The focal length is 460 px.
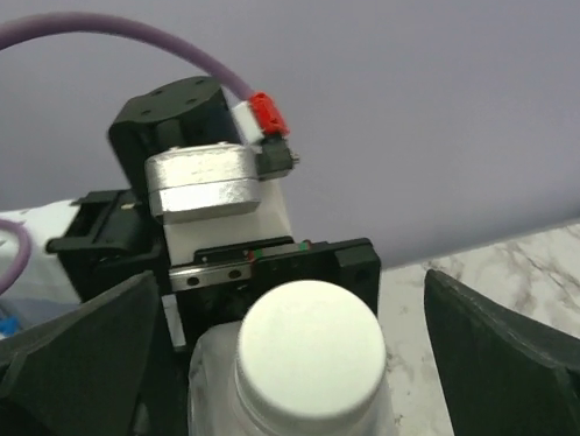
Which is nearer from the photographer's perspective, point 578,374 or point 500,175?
point 578,374

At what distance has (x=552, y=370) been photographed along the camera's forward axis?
0.068m

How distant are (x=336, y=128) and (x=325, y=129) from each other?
0.015 m

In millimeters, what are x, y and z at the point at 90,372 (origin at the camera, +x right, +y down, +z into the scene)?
(-46, 35, 105)

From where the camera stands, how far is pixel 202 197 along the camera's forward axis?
0.583 feet

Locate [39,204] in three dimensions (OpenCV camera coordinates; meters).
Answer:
(-0.346, -0.018, 0.638)

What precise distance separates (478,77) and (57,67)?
1.768 feet

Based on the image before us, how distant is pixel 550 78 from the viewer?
63.7 cm

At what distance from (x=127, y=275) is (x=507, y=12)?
565 mm

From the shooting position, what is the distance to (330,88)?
602 millimetres

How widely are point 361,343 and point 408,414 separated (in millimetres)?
505

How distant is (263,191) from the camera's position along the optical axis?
8.35 inches

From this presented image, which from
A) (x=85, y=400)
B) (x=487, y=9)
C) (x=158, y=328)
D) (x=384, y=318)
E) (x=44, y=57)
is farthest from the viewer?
(x=384, y=318)

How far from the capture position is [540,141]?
695mm

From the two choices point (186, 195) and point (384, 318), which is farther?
point (384, 318)

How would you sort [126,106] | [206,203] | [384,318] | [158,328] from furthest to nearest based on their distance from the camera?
1. [384,318]
2. [126,106]
3. [158,328]
4. [206,203]

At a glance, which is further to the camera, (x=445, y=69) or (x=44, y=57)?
(x=445, y=69)

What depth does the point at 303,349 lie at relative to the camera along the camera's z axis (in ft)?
0.364

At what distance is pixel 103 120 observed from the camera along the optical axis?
58.5 centimetres

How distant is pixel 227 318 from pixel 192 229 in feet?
0.166

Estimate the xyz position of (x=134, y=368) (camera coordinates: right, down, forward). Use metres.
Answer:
(-0.044, 0.043, 0.130)

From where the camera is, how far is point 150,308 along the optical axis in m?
0.145

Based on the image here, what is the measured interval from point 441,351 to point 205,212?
10.1 cm
